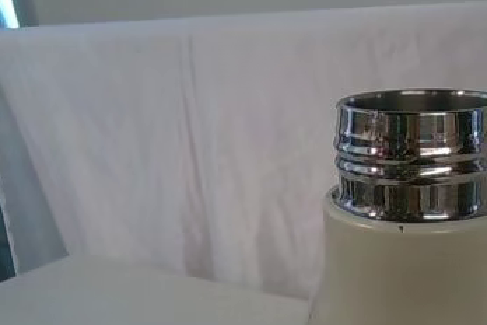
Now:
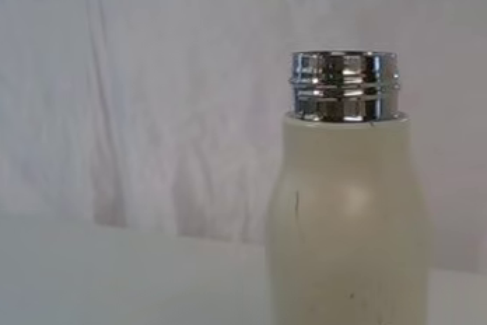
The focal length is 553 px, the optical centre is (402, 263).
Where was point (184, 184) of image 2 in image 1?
[267, 235]
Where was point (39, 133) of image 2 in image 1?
[135, 180]
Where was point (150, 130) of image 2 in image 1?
[236, 181]
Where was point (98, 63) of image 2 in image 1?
[189, 115]
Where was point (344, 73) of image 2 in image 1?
moved
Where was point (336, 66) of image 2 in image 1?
moved
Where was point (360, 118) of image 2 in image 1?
moved
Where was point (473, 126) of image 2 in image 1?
out of view
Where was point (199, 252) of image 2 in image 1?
[280, 314]
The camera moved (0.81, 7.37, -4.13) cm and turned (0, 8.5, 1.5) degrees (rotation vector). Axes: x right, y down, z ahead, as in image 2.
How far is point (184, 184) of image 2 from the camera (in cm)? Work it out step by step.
Match in image 1: (267, 235)
Lens distortion: small
Corrected for the turn = (267, 235) rotated by (0, -8.5, -1.5) degrees = (175, 238)
Disparity in y = 238 − 184 = 54 px
Pixels from centre = 238 − 263 = -25 px
Depth = (focal length × move down − pixels from centre × move ahead) ÷ disparity = (553 × 7.37 − (-25) × (-4.13)) ÷ 54 = (4075.61 − 103.25) ÷ 54 = 3972.36 ÷ 54 = 73.6 cm
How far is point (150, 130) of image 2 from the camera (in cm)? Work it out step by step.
Match in image 1: (236, 181)
Lens distortion: small
Corrected for the turn = (236, 181) rotated by (0, -8.5, -1.5) degrees = (139, 182)
Disparity in y = 182 − 130 = 52 px
Pixels from centre = 182 − 263 = -81 px
Depth = (focal length × move down − pixels from centre × move ahead) ÷ disparity = (553 × 7.37 − (-81) × (-4.13)) ÷ 52 = (4075.61 − 334.53) ÷ 52 = 3741.08 ÷ 52 = 71.9 cm
